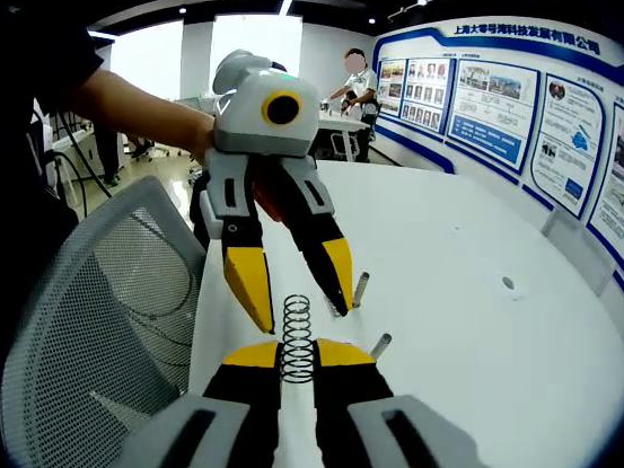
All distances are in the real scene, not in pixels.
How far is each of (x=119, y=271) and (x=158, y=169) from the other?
128.21 inches

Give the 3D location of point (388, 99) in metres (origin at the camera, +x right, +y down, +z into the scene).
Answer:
(1.420, -2.410, 3.662)

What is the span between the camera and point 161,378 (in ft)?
0.663

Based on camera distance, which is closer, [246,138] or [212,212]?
[212,212]

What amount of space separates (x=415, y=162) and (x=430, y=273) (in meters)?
3.339

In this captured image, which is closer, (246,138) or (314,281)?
(246,138)

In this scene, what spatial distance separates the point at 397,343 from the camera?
0.901 ft

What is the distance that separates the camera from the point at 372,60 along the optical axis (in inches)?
153.29

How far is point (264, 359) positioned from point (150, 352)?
0.233 m

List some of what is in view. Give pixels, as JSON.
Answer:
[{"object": "mesh chair", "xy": [104, 323]}]

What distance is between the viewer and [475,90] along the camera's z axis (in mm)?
1837

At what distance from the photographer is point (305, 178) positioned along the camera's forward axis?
0.587ft

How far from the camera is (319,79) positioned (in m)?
3.964

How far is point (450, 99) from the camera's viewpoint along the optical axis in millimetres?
2267

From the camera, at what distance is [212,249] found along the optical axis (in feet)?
1.269

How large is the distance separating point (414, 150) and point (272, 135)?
3.626 metres

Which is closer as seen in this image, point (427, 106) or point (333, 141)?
point (333, 141)

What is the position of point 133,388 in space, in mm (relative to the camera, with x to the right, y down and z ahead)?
(-182, 164, 156)
